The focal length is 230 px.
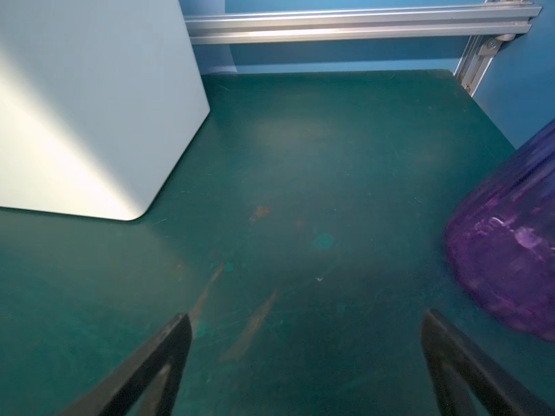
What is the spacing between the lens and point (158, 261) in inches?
8.67

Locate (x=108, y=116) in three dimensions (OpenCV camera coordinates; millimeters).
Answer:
(-128, -66, 188)

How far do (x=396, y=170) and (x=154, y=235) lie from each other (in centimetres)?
26.3

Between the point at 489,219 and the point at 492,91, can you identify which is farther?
the point at 492,91

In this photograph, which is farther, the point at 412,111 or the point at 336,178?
the point at 412,111

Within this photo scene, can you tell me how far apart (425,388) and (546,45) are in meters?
0.397

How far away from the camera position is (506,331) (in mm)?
157

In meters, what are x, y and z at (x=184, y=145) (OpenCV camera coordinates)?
(-0.110, -0.072, 0.290)

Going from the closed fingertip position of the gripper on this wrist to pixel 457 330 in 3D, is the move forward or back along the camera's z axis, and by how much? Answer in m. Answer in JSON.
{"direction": "back", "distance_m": 0.022}

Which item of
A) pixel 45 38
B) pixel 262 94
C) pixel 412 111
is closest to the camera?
pixel 45 38

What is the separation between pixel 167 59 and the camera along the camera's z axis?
23.7 centimetres

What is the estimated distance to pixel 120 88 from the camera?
193 millimetres

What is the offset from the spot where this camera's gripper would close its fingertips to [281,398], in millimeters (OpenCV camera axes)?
(-4, 67, 58)

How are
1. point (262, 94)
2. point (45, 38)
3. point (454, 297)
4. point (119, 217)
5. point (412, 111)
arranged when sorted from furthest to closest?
point (262, 94), point (412, 111), point (119, 217), point (454, 297), point (45, 38)

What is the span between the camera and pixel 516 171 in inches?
5.08

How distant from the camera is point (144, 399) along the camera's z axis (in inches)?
3.47

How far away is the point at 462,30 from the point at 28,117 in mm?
467

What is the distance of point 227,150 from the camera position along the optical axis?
0.990 ft

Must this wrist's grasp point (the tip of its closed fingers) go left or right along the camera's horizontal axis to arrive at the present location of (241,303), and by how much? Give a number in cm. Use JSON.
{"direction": "left", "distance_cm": 3.4}

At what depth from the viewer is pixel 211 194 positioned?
0.857ft

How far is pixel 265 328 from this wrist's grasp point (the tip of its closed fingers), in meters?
0.091

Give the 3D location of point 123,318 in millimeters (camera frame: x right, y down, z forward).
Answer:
(-116, 78, 195)

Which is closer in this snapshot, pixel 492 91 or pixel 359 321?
pixel 359 321

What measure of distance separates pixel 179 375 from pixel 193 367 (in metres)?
0.086

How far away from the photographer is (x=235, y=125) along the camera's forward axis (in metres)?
0.332

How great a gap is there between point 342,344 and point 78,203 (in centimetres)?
25.8

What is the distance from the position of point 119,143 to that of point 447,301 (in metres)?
0.286
